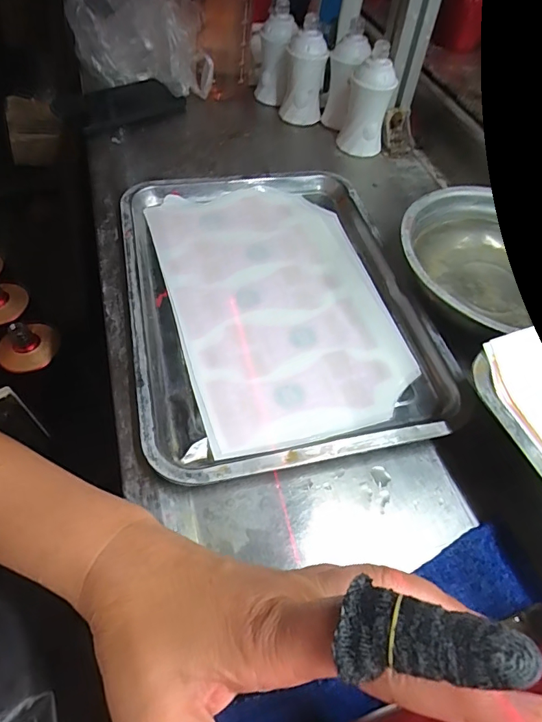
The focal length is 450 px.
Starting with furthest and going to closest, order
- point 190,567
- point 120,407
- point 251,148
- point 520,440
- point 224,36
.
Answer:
point 224,36, point 251,148, point 120,407, point 520,440, point 190,567

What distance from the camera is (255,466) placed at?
0.303 meters

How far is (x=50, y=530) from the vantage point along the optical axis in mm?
200

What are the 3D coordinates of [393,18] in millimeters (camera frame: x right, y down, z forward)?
(144, -405, 527)

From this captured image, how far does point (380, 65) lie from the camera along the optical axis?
20.53 inches

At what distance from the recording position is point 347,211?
1.631 feet

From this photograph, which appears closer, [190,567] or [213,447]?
[190,567]

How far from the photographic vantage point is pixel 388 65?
0.522 m

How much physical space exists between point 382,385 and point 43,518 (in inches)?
10.36

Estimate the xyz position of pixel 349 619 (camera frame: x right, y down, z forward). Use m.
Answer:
(0.025, 0.081, 0.139)

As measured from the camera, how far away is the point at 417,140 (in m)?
0.661

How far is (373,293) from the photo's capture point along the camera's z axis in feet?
1.421

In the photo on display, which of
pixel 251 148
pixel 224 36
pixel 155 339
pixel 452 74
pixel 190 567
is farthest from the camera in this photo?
pixel 452 74

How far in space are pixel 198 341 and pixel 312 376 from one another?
10.2cm

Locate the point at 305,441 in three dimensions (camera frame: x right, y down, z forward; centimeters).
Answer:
(2.5, 6.0, 33.3)

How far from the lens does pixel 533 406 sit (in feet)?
1.038

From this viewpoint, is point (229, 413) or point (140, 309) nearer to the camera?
point (229, 413)

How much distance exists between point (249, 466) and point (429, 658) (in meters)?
0.185

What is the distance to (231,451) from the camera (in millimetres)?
317

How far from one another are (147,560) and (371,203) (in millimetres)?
448

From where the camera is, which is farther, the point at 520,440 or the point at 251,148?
the point at 251,148

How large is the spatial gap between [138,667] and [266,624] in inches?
1.86

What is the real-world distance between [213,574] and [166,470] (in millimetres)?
120
